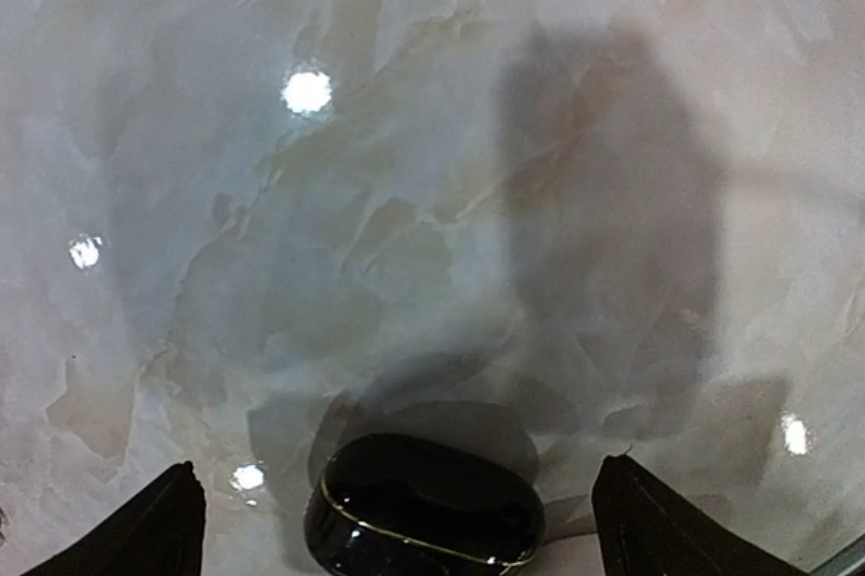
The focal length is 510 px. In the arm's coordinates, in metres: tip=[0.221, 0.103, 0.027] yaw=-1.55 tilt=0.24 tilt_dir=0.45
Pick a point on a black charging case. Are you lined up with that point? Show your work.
Black charging case: at (423, 511)
Going straight down, the gripper lands at: (400, 493)
Gap right in the image ≈ 0.005 m
Gap up in the image ≈ -0.004 m
Image right, in the arm's axes = (cos(yaw), sin(yaw)) = (cos(-1.55), sin(-1.55)) = (0.021, -1.000)
Image up, in the arm's axes = (-sin(yaw), cos(yaw)) = (1.000, 0.021)
Move = gap right · image right + gap up · image up = 0.005 · (0.021, -1.000) + (-0.004) · (1.000, 0.021) = (-0.004, -0.005) m
New position = tip + move = (0.221, 0.103) + (-0.004, -0.005) = (0.217, 0.098) m
Distance to move = √((-0.004)² + (-0.005)²) = 0.006 m
Lined up (within 0.02 m)? 0.006 < 0.02, so yes
